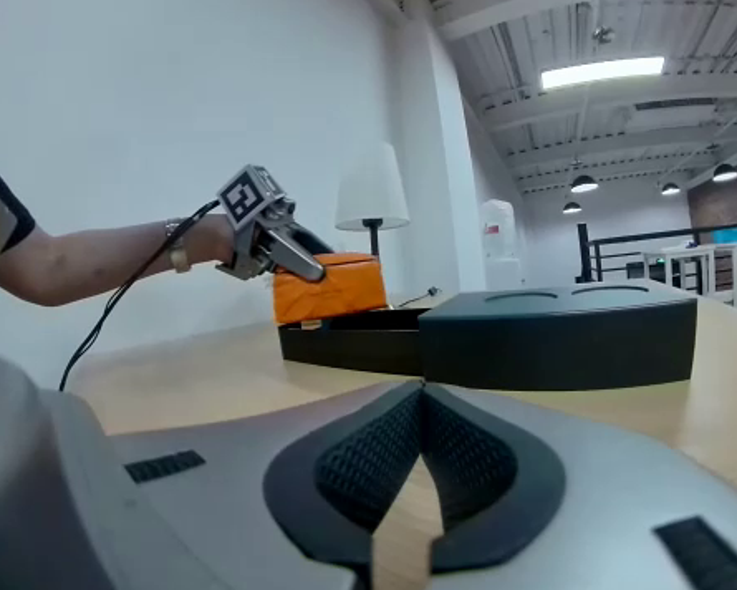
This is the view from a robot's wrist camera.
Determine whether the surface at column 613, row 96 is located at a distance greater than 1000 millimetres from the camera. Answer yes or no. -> Yes
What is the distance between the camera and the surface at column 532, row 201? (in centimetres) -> 332 centimetres or so.
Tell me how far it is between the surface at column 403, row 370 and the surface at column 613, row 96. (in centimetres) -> I'd say 346 centimetres.
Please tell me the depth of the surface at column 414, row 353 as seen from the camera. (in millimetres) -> Estimated at 255 millimetres.
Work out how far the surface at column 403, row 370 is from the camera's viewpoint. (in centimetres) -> 27 centimetres.
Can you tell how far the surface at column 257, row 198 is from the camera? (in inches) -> 13 inches from the camera.
